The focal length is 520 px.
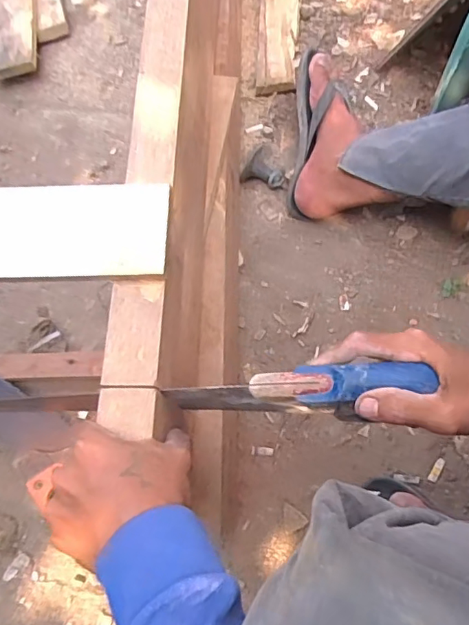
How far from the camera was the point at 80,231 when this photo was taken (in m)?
0.465

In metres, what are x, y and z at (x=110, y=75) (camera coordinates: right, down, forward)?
(-0.205, -0.399, 0.905)

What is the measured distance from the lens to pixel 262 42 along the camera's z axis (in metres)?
0.851

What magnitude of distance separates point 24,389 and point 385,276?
0.527 meters

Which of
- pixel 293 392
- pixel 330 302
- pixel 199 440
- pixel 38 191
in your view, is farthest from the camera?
pixel 330 302

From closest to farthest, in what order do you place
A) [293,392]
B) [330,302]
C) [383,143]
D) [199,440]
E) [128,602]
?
1. [128,602]
2. [293,392]
3. [199,440]
4. [383,143]
5. [330,302]

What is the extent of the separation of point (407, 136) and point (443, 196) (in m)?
0.101

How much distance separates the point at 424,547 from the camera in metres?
0.185

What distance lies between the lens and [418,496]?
623mm

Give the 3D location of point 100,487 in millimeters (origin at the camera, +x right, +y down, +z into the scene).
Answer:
(-90, 120, 362)

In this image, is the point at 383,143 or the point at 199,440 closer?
the point at 199,440

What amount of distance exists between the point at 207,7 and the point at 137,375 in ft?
1.592

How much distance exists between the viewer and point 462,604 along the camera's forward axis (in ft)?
0.504

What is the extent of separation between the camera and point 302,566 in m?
0.194

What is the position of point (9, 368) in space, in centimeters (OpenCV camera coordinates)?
(-30.1, 7.6, 73.3)

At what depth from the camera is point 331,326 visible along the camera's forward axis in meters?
0.718

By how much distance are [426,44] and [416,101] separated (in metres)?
0.105

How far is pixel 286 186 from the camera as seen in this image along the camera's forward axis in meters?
0.789

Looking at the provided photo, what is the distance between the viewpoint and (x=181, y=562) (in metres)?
0.317

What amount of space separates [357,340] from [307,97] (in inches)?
19.13

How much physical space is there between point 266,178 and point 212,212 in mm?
201

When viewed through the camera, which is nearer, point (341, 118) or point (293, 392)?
point (293, 392)

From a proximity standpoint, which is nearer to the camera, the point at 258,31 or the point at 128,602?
the point at 128,602
